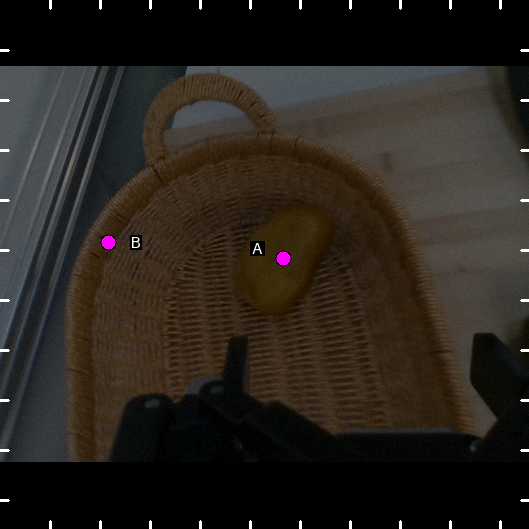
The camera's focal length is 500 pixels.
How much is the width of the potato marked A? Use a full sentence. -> The real width of the potato marked A is roughly 0.058m.
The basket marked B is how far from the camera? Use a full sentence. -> The camera is separated from the basket marked B by 0.406m.
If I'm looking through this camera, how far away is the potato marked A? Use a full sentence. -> As far as I can tell, the potato marked A is 0.370m from the camera.
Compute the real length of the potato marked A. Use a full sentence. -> At full length, the potato marked A measures close to 0.090m.
